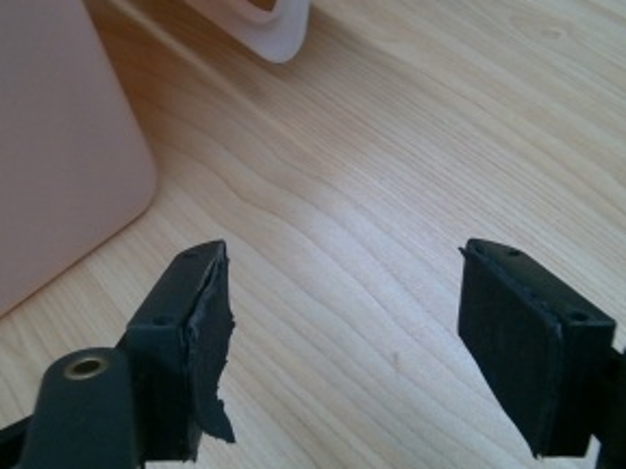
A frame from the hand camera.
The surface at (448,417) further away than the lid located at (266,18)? No.
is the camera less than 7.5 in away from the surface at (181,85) No.
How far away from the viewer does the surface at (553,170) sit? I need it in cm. It's roughly 21.7 cm from the lens.
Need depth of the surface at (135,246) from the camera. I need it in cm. About 20.1 cm.
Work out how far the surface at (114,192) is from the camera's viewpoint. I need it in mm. Somewhere near 184 mm.
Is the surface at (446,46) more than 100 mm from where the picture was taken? Yes.
